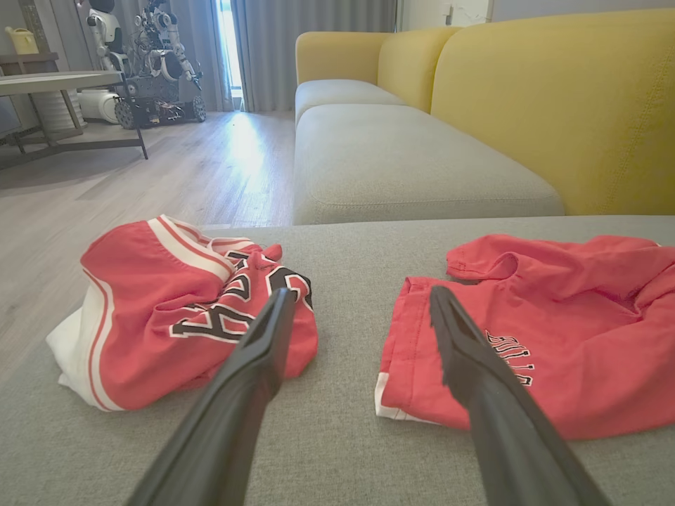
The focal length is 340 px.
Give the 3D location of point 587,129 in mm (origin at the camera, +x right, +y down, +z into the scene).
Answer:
(513, -255, 673)

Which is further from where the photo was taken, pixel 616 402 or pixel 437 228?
pixel 437 228

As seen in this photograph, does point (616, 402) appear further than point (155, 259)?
No

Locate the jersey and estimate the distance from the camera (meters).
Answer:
[176,310], 0.229 meters

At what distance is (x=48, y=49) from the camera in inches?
101.95

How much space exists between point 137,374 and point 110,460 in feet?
0.184

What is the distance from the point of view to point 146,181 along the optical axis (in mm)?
1759

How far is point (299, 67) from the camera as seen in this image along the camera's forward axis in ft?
8.862

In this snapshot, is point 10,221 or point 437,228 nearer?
point 437,228

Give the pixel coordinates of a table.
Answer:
(29, 87)

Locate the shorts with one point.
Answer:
[598, 330]

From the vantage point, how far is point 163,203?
59.97 inches

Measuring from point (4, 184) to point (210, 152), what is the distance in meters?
1.029

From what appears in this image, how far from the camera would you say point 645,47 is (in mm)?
562

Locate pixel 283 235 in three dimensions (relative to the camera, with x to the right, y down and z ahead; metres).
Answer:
(-0.071, -0.022, 0.460)

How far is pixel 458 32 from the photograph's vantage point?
1.392 meters

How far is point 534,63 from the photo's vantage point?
0.845 metres

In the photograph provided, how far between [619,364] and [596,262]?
0.317 feet

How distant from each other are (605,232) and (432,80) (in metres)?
1.404

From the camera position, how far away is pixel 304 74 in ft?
8.913
